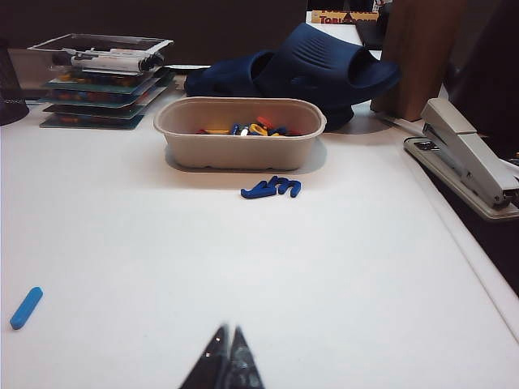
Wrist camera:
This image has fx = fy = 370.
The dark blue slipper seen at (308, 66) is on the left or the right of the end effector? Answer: The side of the gripper that the dark blue slipper seen at (308, 66) is on is the right.
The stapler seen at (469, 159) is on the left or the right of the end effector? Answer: The side of the gripper that the stapler seen at (469, 159) is on is the right.
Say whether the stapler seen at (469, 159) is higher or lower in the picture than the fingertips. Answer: The stapler seen at (469, 159) is higher in the picture.
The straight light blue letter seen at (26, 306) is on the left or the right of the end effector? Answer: The side of the gripper that the straight light blue letter seen at (26, 306) is on is the left.
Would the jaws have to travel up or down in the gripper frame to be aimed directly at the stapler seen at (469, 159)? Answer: To aim directly at the stapler seen at (469, 159), the end effector must shift, in its own frame, down.
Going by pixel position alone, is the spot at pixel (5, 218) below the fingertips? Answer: No.
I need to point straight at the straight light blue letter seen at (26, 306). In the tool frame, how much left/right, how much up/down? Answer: To line the gripper up with the straight light blue letter seen at (26, 306) in its own frame, it should move 15.5 cm to the left and 11.6 cm down.
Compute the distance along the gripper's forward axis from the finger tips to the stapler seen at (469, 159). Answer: The fingertips would draw even with the stapler seen at (469, 159) after a forward move of 27.0 cm.
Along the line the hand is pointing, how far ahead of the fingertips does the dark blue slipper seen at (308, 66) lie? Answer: The remaining forward travel before the fingers are even with the dark blue slipper seen at (308, 66) is 41.9 cm.
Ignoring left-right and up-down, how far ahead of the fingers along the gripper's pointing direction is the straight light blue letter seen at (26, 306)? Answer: Along the tool axis, the straight light blue letter seen at (26, 306) sits beyond the tool tip by 10.9 cm.
